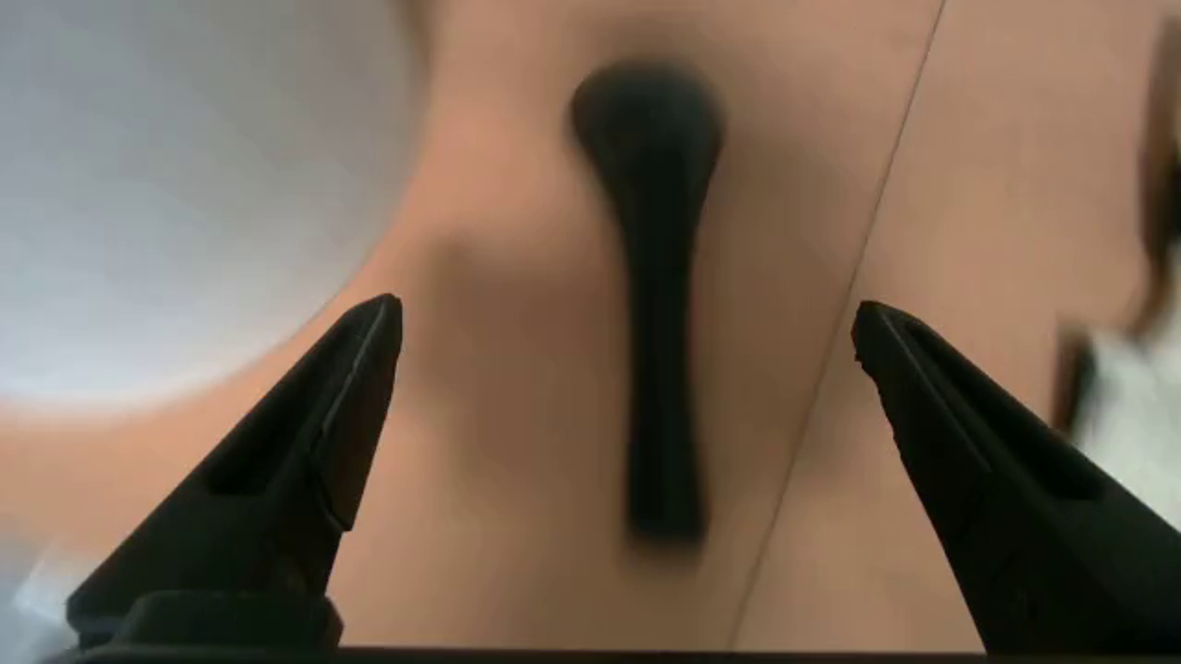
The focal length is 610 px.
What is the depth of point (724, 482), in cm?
17.7
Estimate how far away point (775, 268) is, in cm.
20.0
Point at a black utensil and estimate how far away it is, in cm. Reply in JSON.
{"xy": [657, 277], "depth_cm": 19.3}
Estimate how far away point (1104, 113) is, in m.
0.234
